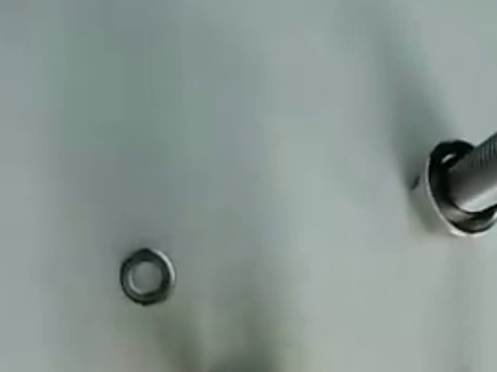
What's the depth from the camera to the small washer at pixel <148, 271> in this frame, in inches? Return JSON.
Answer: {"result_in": 5.2}
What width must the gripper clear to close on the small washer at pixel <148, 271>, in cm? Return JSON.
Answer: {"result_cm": 1.9}
